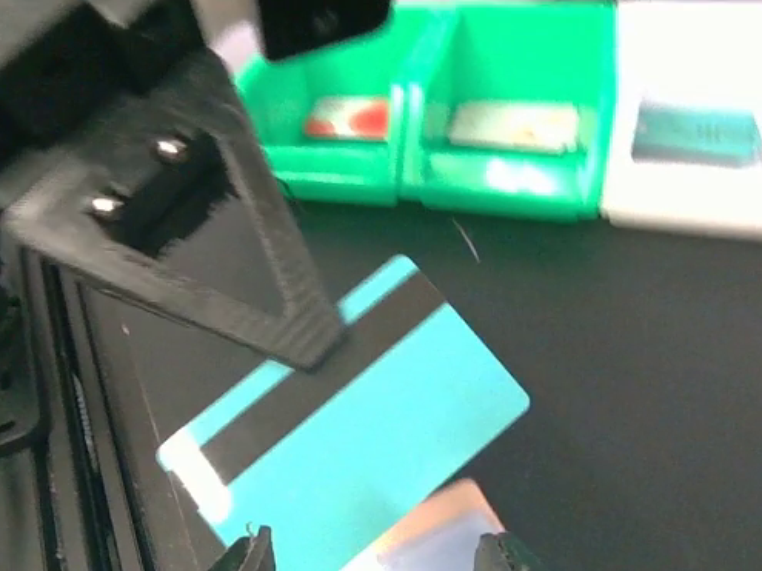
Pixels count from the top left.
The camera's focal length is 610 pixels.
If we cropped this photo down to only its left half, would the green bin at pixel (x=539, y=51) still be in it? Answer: no
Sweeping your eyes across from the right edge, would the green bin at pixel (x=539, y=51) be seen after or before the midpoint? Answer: before
